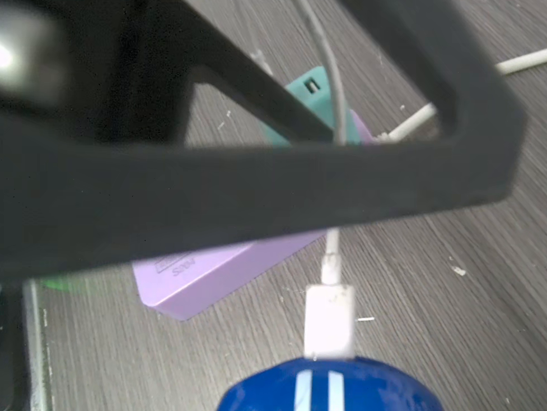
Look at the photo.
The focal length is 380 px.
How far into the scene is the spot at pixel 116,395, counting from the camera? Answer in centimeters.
Roughly 24.1cm
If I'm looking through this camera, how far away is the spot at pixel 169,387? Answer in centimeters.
Roughly 22.8cm
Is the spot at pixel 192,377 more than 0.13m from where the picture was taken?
Yes
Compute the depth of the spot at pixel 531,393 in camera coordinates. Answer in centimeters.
Roughly 14.8cm
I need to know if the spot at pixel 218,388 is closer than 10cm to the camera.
No
